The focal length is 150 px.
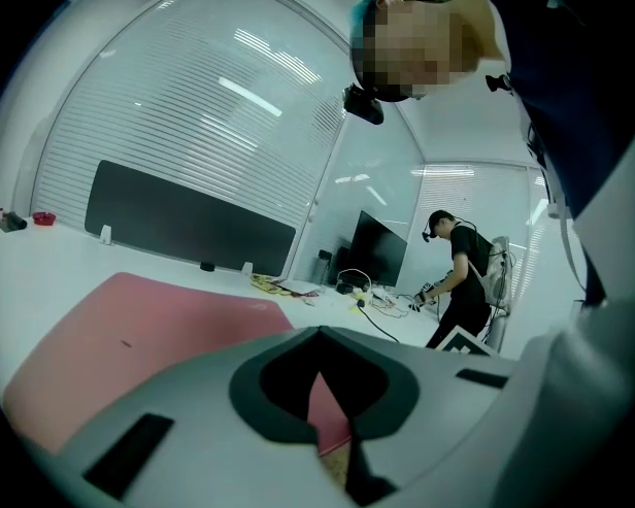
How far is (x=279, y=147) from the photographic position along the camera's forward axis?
59.5cm

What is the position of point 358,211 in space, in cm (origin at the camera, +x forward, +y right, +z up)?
(100.4, 27.3, 28.4)

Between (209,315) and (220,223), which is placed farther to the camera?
(220,223)

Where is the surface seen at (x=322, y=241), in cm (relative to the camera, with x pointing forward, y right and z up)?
(87.2, 2.6, 7.0)

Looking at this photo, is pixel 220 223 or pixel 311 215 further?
pixel 311 215

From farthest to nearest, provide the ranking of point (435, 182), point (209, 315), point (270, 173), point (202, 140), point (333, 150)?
point (435, 182) → point (333, 150) → point (270, 173) → point (202, 140) → point (209, 315)

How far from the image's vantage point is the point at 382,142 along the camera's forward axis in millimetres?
1005

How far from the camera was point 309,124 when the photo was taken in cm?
63.9

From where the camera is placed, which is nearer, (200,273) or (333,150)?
(200,273)

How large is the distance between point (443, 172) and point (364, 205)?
1.379 metres

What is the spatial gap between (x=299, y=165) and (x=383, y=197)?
79.0cm

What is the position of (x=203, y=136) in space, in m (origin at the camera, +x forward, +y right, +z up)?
(0.408, -0.418, 0.432)

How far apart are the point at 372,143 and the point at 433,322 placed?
1.320 meters

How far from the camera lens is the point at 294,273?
0.791m

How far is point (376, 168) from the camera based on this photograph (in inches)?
40.38

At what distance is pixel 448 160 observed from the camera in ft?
4.479

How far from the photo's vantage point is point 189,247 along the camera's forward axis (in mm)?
456

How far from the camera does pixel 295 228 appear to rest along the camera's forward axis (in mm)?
749

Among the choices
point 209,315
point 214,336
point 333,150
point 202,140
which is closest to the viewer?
point 214,336

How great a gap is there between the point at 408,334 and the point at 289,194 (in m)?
0.821

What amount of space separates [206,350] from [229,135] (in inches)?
27.15

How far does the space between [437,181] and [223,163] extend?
2087mm

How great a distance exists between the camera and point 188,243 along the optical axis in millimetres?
451
